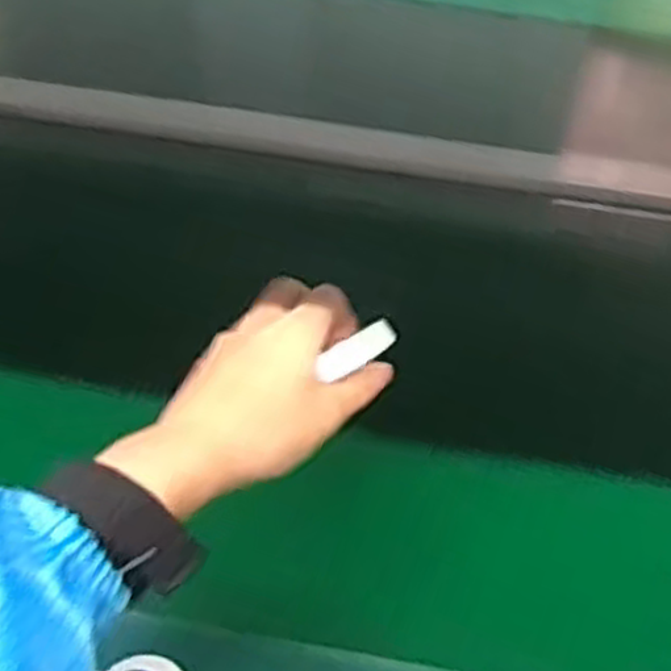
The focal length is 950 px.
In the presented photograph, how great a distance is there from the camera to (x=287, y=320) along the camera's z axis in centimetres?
42.6

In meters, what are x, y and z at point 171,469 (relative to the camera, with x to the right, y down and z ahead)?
(-0.062, 0.050, 0.374)

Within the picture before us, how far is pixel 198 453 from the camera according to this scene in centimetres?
38.3

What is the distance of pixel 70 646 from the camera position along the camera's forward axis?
0.32 meters

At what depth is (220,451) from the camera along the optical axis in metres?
0.38

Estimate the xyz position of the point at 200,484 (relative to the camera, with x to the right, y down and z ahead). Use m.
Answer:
(-0.051, 0.056, 0.375)

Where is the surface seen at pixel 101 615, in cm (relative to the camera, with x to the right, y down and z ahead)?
(-7.8, 9.4, 33.7)

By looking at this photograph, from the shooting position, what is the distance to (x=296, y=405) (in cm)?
40.1

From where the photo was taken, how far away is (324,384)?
1.348 feet

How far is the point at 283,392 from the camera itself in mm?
407

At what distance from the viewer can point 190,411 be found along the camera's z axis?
0.40 meters

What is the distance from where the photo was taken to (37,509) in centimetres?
33.9
